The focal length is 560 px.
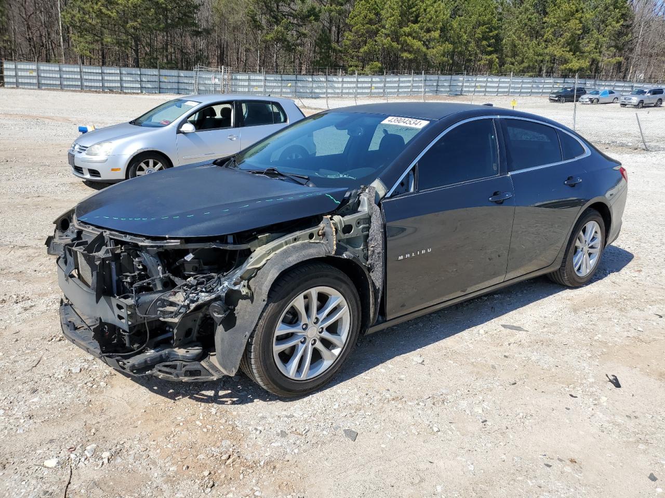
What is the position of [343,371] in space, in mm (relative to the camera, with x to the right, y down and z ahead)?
(73, 835, 3807)

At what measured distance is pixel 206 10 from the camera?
79938 mm

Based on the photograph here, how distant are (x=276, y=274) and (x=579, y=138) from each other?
12.1ft

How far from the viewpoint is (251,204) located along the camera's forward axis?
10.8 ft

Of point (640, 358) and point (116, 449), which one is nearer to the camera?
point (116, 449)

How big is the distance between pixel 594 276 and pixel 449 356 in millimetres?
2684

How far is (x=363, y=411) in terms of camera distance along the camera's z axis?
11.1 feet

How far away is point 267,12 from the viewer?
57.0 m

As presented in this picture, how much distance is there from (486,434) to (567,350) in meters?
1.41

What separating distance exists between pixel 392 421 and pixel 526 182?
2.32 meters

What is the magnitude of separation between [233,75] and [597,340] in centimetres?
4278

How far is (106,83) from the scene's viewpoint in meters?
41.1

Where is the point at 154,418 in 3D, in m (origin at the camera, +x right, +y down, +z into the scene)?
(-1.03, 0.98, 3.22)

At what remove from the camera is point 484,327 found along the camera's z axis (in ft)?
15.0

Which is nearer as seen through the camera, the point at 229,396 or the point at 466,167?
the point at 229,396

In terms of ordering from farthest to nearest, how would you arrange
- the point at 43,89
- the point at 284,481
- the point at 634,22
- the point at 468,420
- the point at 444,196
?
the point at 634,22 → the point at 43,89 → the point at 444,196 → the point at 468,420 → the point at 284,481

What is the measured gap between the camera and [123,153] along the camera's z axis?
8883 mm

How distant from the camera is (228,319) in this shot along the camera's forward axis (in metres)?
3.08

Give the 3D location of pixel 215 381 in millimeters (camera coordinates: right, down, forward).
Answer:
(-755, 855, 3594)

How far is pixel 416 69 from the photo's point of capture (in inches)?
2630

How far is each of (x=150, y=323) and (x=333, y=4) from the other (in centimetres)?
6537

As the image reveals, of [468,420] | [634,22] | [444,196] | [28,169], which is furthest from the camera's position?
[634,22]

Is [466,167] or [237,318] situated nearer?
[237,318]
